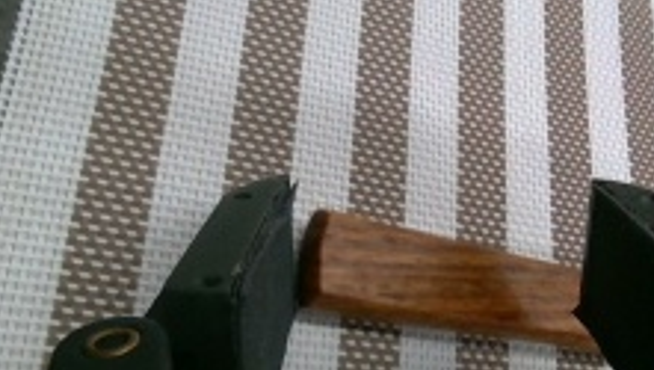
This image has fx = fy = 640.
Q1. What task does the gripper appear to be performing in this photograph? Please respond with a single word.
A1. Grasping

Q2. Where along the depth axis is the wooden handle at x=430, y=282, counting from the camera? Use cm.
A2. About 10.7 centimetres.

Q3. how far away is the surface at x=214, y=164 from the camera in this shot
Use cm.
A3. About 11.2 centimetres.

Q4. Now find how far the surface at x=10, y=87 is from the wooden handle at x=430, y=282. Use cm.
A4. About 7.5 centimetres.

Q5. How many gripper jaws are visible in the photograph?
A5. Two gripper jaws

Q6. closest to cam between the surface at x=611, y=318 and the surface at x=516, y=54?
A6. The surface at x=611, y=318.

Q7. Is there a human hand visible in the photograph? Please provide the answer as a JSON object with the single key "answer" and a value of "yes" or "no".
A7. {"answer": "no"}

